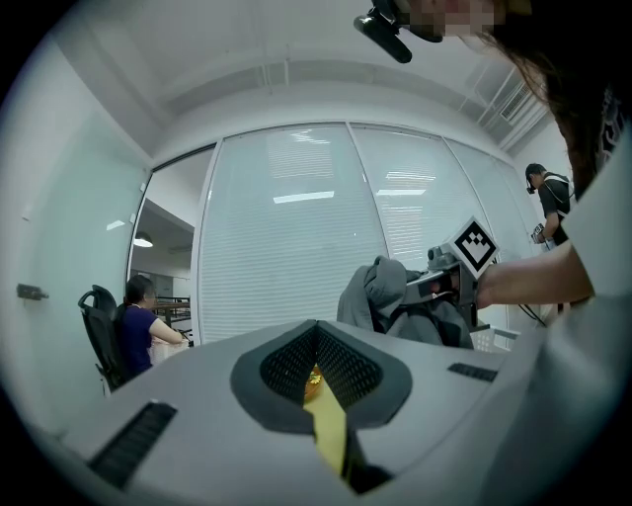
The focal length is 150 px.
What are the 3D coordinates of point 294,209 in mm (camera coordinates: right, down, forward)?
(-122, -238, 830)

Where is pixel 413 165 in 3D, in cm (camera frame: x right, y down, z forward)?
(75.2, -66.0, 94.3)

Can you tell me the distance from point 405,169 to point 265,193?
100.6cm

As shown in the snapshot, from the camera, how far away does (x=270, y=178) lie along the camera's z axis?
2.908 feet

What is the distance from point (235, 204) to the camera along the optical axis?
842mm

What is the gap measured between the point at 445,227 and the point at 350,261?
72.8 cm

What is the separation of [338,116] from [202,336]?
1.957 metres

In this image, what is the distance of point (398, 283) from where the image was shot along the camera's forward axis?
7.12 inches

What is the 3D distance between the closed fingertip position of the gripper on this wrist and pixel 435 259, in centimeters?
21.3

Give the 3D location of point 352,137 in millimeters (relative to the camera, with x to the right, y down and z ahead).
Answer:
(281, -884, 988)

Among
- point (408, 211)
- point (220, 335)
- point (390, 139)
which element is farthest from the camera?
point (390, 139)

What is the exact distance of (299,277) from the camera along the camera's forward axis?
73.6cm

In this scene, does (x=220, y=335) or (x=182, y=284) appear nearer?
(x=220, y=335)

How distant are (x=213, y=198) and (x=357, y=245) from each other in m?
0.969

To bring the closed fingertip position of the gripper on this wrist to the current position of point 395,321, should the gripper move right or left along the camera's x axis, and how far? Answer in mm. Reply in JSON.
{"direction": "right", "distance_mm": 105}

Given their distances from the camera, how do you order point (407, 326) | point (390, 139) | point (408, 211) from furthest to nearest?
1. point (390, 139)
2. point (408, 211)
3. point (407, 326)

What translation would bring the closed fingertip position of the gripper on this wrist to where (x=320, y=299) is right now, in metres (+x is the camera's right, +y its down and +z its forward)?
(0.013, 0.189, 0.598)

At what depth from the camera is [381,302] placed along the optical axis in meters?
0.184

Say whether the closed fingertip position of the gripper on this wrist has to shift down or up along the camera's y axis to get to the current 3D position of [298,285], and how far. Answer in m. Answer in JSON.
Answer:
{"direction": "down", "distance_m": 0.119}

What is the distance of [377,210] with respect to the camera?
0.825 m

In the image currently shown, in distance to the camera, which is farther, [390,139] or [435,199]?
[390,139]

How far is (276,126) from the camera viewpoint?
1022 mm

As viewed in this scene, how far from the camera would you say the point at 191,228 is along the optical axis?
2.027 metres

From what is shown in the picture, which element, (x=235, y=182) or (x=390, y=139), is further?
(x=390, y=139)

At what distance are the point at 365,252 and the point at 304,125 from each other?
1158mm

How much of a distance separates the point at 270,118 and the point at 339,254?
4.550 ft

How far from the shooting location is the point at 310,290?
0.720 metres
